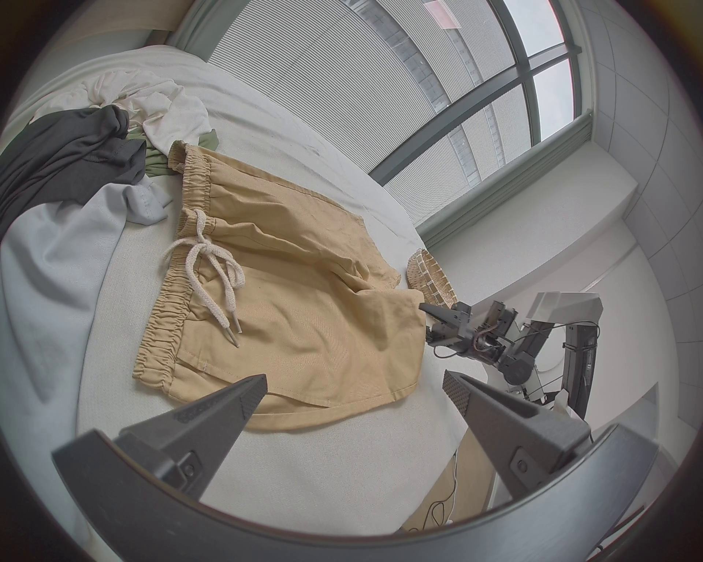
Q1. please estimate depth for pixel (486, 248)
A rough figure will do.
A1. Roughly 166 cm.

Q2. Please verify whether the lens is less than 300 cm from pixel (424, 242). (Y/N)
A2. Y.

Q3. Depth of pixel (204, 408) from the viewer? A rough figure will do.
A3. Roughly 5 cm.

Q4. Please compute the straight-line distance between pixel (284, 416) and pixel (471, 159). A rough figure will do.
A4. Roughly 194 cm.

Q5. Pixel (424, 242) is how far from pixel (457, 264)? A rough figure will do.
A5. Roughly 42 cm.

